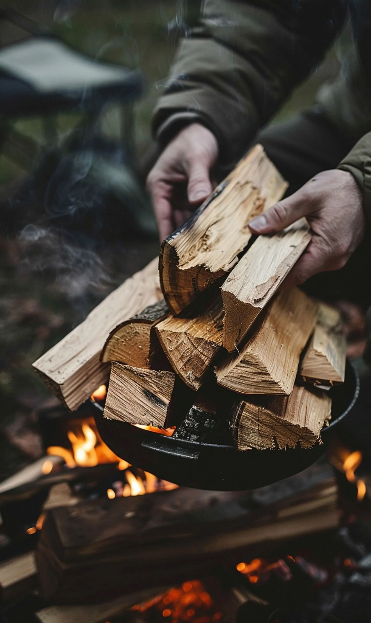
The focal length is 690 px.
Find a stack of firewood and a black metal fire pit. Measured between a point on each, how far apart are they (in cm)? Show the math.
Stack of firewood: pixel (213, 329), depth ≈ 77.6 cm
Black metal fire pit: pixel (220, 456), depth ≈ 76.0 cm
Difference in the image plane ≈ 14.0 cm
Depth difference = 77.6 − 76.0 = 1.6 cm
Straight-line distance = √(difference in the image plane² + depth difference²) = √(14.0² + 1.6²) = 14.1 cm
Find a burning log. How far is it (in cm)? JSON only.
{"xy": [173, 536], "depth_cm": 90.5}
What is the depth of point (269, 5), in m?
1.160
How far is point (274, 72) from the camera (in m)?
1.210
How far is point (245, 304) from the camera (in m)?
0.725
